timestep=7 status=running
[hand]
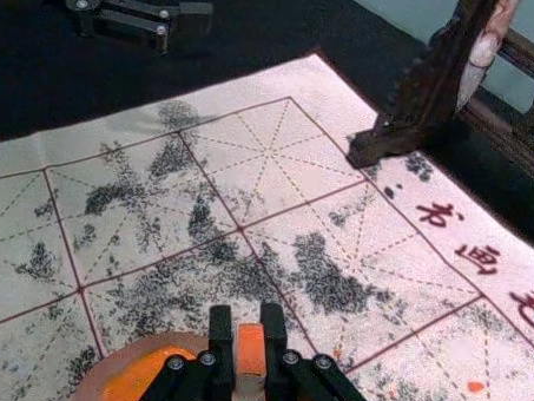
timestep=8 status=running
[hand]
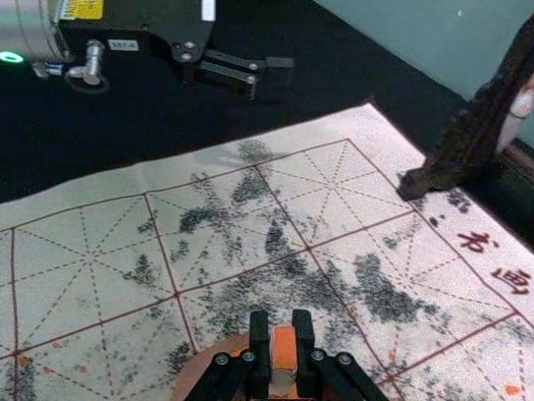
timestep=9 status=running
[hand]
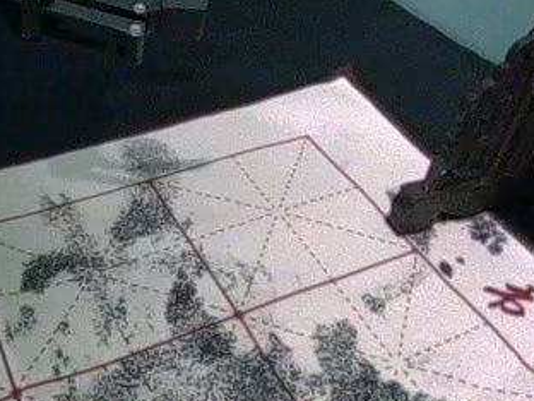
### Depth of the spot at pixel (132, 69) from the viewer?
43.1 cm.

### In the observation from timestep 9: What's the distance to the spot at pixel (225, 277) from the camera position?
30.8 cm.

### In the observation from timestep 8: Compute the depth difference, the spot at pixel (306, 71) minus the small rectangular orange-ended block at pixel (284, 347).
31.1 cm.

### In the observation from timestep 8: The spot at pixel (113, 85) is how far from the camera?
42.1 cm.

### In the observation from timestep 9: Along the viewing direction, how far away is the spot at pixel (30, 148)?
36.2 cm.

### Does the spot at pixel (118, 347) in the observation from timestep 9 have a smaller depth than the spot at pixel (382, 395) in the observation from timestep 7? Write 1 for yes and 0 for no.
0

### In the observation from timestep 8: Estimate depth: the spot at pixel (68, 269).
26.5 cm.

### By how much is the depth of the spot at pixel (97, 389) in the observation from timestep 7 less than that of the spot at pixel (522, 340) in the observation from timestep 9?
9.1 cm.

